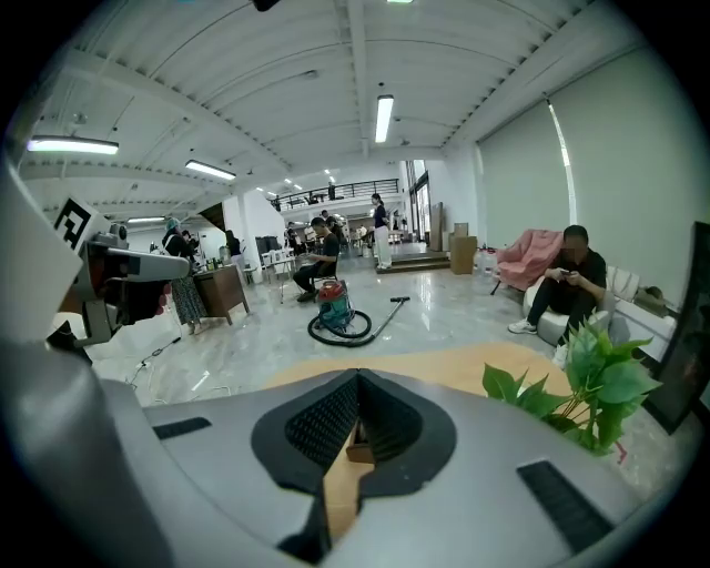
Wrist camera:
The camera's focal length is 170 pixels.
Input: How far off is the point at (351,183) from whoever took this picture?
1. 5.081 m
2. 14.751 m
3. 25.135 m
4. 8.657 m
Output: 1
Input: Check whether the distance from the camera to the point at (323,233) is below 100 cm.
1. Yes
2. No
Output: 2
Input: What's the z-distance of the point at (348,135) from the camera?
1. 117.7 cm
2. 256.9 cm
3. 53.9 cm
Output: 2
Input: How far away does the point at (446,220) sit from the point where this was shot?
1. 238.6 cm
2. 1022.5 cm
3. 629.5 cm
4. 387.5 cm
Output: 4
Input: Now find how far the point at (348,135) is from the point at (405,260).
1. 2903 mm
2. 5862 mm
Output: 1
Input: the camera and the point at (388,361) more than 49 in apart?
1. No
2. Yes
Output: 1
